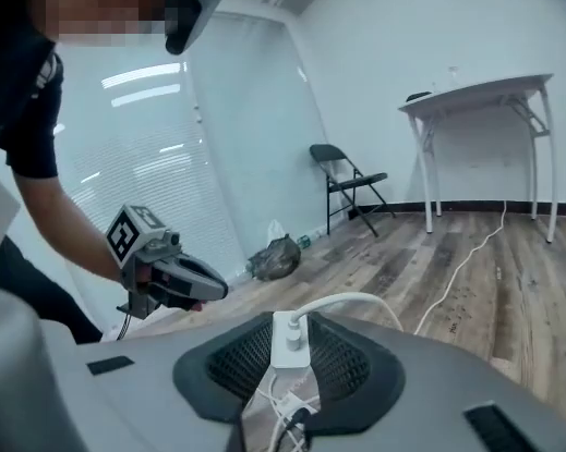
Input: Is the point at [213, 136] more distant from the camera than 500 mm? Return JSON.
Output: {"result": true}
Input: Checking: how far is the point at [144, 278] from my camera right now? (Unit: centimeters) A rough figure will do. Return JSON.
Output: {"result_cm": 18}
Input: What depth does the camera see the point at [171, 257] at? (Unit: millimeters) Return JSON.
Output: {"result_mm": 221}
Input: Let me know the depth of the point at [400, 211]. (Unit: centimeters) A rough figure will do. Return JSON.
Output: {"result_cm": 138}
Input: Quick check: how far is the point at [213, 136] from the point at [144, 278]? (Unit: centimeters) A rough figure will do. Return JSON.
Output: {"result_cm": 112}
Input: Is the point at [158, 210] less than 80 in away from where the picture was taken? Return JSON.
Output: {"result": true}
